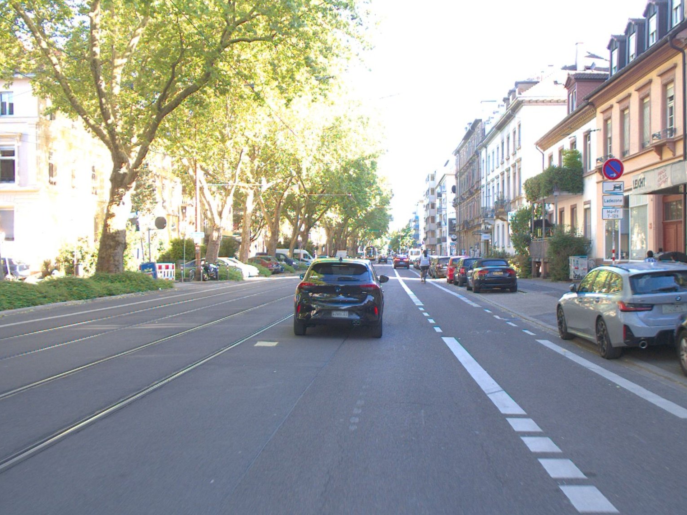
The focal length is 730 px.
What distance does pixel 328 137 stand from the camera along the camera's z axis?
5804 centimetres

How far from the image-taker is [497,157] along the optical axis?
65839mm

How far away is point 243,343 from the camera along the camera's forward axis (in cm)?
1229

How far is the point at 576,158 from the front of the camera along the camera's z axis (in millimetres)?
36664

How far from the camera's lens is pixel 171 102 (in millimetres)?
30121

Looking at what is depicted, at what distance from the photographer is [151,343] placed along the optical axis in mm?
12404

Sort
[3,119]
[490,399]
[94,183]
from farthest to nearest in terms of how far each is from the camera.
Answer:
1. [94,183]
2. [3,119]
3. [490,399]

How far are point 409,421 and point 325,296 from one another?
6455 mm

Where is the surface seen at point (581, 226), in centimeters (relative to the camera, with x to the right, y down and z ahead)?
(1226, -153, 3701)

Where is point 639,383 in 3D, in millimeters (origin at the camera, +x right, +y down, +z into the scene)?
(3704, 1506, 8941)

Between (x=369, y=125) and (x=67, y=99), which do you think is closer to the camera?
(x=67, y=99)

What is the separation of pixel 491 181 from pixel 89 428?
64.9m

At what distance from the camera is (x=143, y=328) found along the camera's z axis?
1511 centimetres

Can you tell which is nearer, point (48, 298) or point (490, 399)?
point (490, 399)

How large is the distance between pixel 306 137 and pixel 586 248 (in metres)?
21.5

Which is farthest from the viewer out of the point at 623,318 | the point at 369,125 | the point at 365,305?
the point at 369,125

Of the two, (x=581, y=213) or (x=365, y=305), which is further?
(x=581, y=213)

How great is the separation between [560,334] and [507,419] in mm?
8920

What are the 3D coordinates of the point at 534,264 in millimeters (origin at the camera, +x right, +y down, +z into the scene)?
(11212, 364, 42145)

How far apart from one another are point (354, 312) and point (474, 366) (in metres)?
3.36

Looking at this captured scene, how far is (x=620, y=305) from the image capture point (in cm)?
1113

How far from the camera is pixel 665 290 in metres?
10.7

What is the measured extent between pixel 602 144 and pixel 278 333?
24.5 meters
